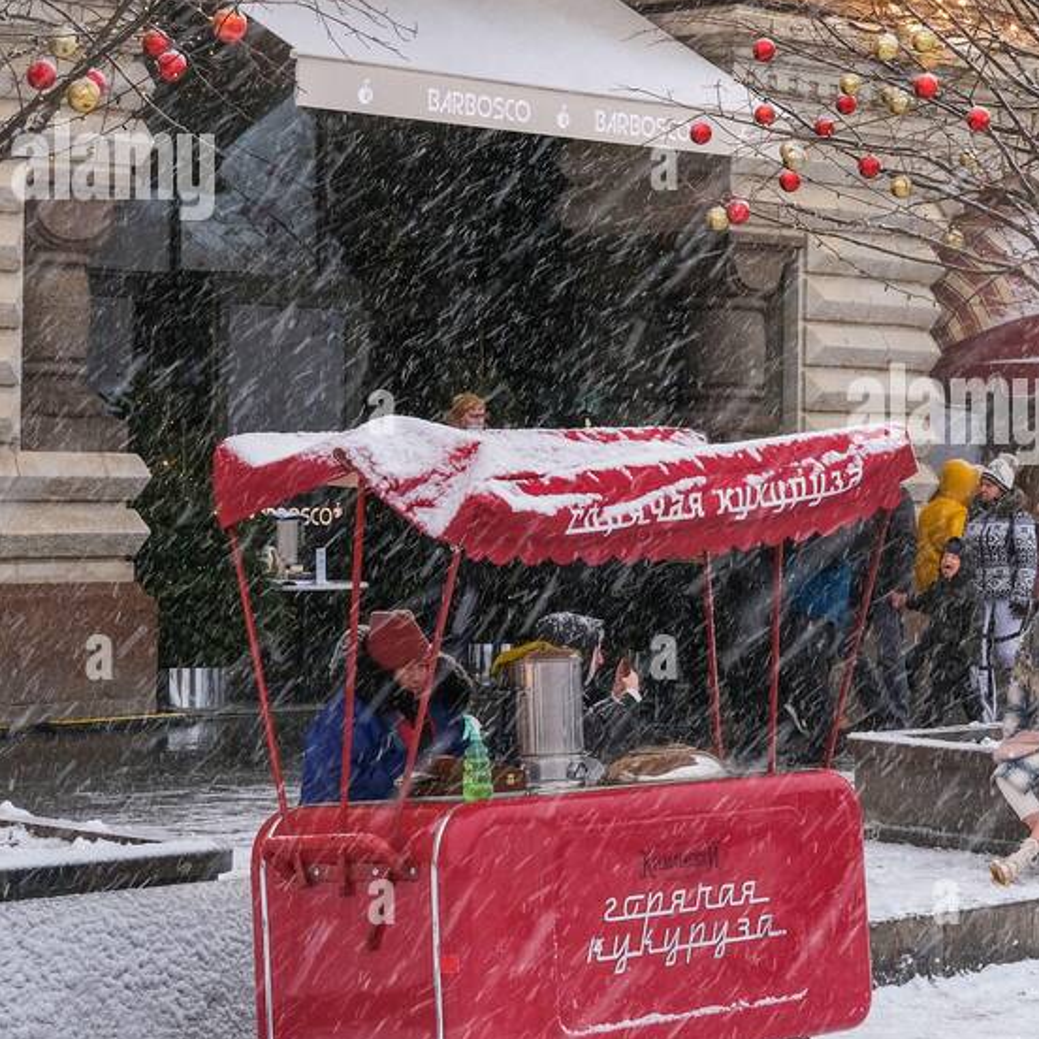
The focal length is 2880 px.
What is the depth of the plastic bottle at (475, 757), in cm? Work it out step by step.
Edge pixels: (475, 715), (475, 801)
Physical span ≈ 24.8 cm
Span in pixels = 801 - 715 = 86 px
Distance = focal length · physical span / span in pixels = 2880 · 24.8 / 86 = 830.5 cm
